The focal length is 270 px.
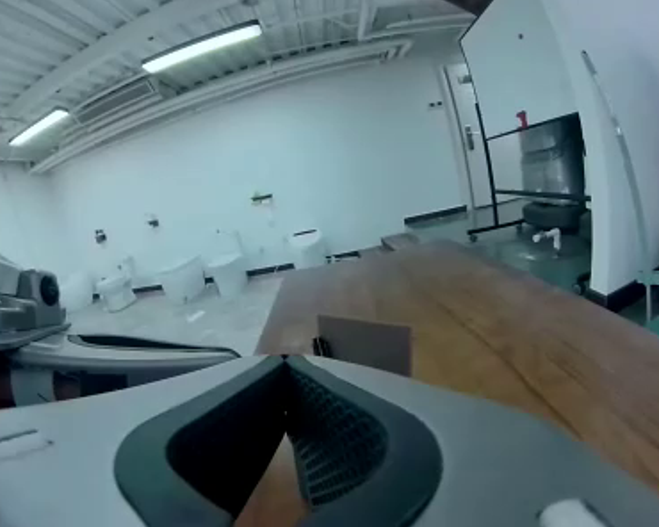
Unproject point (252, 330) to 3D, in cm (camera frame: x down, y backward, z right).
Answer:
(54.1, -208.0, -59.9)

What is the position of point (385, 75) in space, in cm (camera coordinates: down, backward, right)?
(-221.0, -275.3, 74.5)

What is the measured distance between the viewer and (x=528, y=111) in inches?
50.09

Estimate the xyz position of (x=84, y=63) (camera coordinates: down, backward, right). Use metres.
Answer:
(-1.638, -1.304, -2.048)

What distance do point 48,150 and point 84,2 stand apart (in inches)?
118.13

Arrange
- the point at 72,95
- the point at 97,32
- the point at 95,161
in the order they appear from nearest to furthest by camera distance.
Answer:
1. the point at 97,32
2. the point at 72,95
3. the point at 95,161

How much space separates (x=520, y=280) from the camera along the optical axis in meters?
0.527

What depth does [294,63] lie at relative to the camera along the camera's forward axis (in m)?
2.364

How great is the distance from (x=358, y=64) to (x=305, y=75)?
671 mm

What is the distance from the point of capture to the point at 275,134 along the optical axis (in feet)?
9.528

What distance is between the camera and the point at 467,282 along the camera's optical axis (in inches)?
23.38

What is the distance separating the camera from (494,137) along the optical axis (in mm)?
1716

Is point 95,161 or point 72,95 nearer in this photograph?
point 72,95

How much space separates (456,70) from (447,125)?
72.1 cm

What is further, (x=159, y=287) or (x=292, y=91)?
(x=159, y=287)

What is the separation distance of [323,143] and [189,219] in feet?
6.470

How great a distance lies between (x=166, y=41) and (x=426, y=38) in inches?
119.77

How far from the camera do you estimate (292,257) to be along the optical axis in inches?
112.66

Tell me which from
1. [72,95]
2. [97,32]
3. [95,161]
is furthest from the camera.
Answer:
[95,161]

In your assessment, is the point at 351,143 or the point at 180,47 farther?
the point at 351,143

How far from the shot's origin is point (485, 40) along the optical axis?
4.399 feet

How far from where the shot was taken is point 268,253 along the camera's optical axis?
10.856 feet

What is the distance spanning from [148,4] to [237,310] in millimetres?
2782
